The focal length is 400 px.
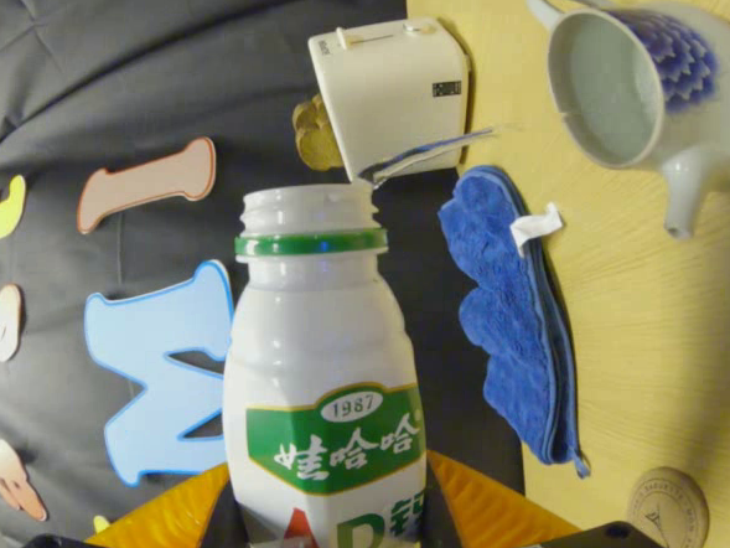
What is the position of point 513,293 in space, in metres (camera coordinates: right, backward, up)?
(0.151, -0.381, -0.021)

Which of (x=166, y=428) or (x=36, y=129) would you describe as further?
(x=36, y=129)

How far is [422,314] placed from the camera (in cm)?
56.9

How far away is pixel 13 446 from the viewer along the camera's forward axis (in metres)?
0.545

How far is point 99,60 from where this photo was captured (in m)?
0.717

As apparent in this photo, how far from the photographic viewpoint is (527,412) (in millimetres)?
384

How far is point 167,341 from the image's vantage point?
56.7cm

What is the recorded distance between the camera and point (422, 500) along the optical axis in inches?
3.99

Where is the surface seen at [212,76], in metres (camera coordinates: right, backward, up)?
(-0.313, -0.707, 0.487)

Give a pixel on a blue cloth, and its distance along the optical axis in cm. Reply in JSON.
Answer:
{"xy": [516, 332], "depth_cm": 38.0}

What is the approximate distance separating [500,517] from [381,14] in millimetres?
959

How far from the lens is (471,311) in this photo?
504 millimetres

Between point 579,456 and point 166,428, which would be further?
point 166,428

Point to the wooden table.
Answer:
(721,367)

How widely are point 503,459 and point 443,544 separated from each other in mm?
519

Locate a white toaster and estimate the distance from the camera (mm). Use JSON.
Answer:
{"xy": [388, 93], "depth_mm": 398}

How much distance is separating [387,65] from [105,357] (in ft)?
2.189

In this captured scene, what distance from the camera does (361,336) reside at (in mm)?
90

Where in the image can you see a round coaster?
(667, 511)

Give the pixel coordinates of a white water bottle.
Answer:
(324, 393)

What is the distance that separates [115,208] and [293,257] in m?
0.765

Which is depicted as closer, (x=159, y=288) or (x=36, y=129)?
(x=159, y=288)
